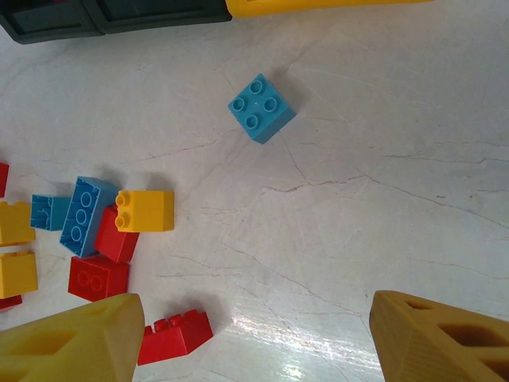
1. Which way should I slide the crop box to centre the yellow lego at pixel x=145, y=211, left or right? Return JSON.
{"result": "left"}
2. To guide a person at the camera from the red lego at pixel x=98, y=278 to the blue square lego at pixel x=260, y=109, do I say go right or left? Return JSON.
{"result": "right"}
3. Seen from in front of a backlit sign showing this photo, does the red lego at pixel x=98, y=278 appear to the left or right of the blue square lego at pixel x=260, y=109? Return JSON.
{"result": "left"}
